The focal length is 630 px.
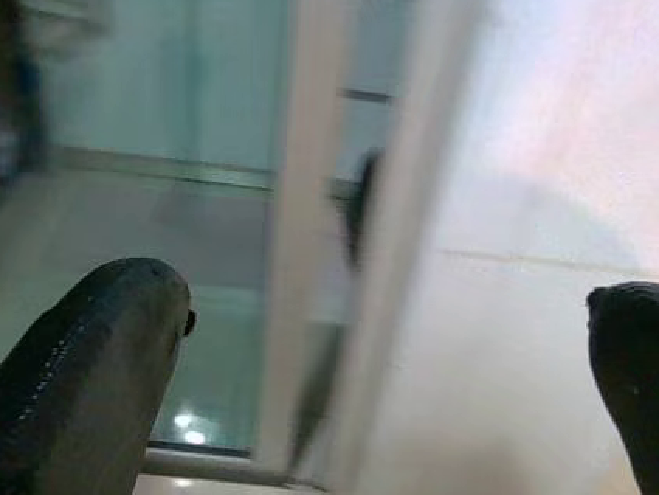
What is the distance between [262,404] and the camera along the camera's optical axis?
815 mm

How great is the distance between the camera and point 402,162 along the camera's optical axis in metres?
0.55

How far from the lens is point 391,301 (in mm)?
579

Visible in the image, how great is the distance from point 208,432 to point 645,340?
2.864 feet

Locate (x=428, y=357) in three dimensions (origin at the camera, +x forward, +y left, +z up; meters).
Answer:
(0.524, -0.083, -0.092)

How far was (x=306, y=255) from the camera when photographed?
65.2 centimetres

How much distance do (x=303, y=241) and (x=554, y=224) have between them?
27.5 cm

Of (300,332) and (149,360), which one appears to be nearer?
(149,360)

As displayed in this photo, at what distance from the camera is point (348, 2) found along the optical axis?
1.601 feet

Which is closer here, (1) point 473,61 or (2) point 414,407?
(1) point 473,61

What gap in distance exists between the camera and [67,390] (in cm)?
6.6

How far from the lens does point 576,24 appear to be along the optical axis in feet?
1.17

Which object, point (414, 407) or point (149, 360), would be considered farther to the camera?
point (414, 407)

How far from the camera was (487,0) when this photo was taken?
1.186 feet

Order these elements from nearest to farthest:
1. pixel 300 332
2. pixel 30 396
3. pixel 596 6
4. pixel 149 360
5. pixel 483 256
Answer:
pixel 30 396 → pixel 149 360 → pixel 596 6 → pixel 483 256 → pixel 300 332

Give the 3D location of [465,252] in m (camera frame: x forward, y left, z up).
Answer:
(0.456, -0.099, -0.003)

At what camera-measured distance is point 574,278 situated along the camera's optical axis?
18.28 inches

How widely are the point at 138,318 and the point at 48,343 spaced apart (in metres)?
0.01

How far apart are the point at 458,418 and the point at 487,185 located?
0.814 feet

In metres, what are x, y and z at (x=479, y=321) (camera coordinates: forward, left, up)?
(0.495, -0.119, -0.059)

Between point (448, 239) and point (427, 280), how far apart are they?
0.04m

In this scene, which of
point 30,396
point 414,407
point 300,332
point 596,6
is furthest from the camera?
point 300,332

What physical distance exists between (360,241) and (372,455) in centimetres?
22.0
